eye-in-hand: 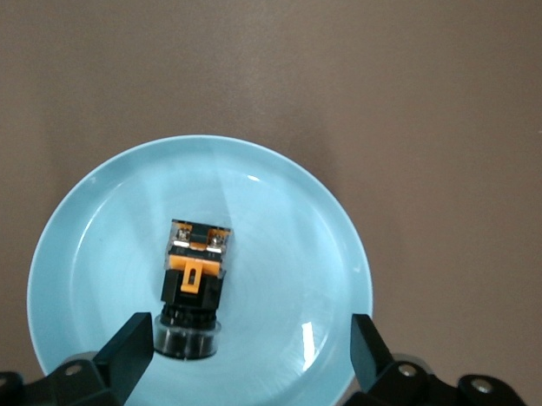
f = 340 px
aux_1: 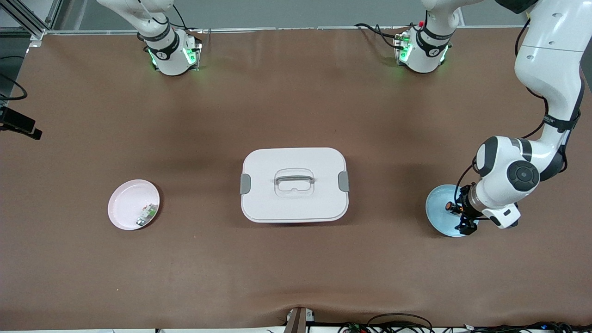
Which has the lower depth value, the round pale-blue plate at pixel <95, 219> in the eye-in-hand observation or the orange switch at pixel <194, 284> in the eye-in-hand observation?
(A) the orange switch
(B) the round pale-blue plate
A
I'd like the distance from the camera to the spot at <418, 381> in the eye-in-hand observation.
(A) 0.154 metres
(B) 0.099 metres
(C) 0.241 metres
B
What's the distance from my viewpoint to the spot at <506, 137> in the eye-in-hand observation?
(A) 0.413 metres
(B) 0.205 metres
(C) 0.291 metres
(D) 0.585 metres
B
